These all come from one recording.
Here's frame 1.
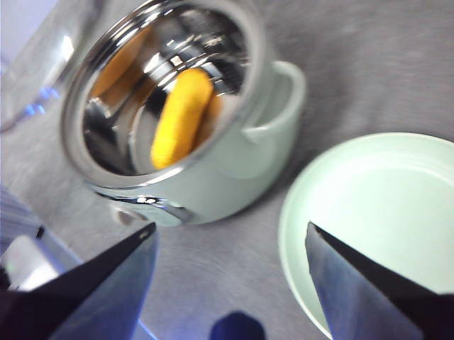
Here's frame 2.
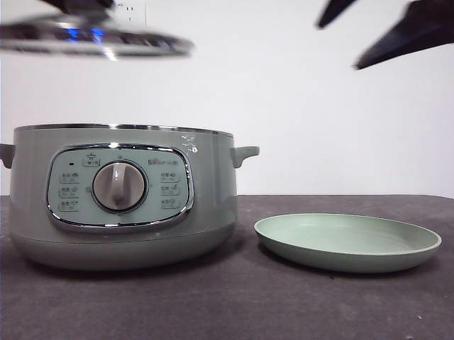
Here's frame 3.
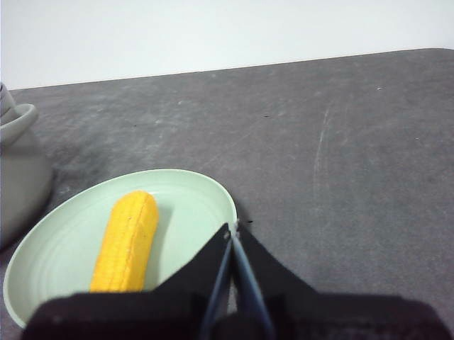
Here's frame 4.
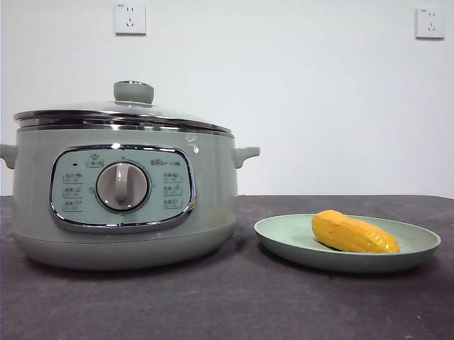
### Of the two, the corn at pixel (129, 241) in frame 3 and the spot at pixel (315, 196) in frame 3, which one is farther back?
My answer is the spot at pixel (315, 196) in frame 3.

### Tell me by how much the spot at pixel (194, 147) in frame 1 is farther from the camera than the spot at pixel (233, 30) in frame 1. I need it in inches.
About 2.2 inches.

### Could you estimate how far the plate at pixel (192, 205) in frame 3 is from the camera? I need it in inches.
13.2 inches or so.

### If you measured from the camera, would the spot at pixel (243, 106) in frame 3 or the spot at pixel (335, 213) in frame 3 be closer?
Going with the spot at pixel (335, 213) in frame 3.

